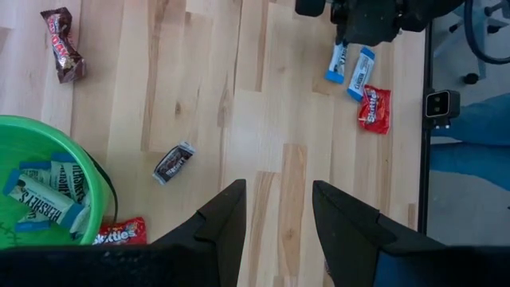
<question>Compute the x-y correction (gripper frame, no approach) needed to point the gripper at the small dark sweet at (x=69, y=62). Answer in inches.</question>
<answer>10.3 in left / 1.7 in up.</answer>
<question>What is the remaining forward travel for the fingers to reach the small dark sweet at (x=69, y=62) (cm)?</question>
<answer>26.0 cm.</answer>
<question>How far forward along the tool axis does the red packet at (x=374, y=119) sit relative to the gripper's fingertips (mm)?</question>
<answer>344 mm.</answer>
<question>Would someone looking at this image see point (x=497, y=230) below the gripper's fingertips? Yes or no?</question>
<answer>Yes.</answer>
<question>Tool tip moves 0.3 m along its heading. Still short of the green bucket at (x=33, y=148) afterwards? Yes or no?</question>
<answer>No.</answer>
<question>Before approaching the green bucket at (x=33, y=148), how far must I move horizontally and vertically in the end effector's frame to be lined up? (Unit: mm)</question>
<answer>279 mm left / 52 mm down.</answer>
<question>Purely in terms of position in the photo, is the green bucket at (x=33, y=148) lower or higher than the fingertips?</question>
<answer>Higher.</answer>
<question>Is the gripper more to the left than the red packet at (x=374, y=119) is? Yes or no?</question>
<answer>Yes.</answer>
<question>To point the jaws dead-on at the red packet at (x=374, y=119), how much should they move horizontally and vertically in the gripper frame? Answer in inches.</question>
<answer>7.7 in right / 2.1 in down.</answer>
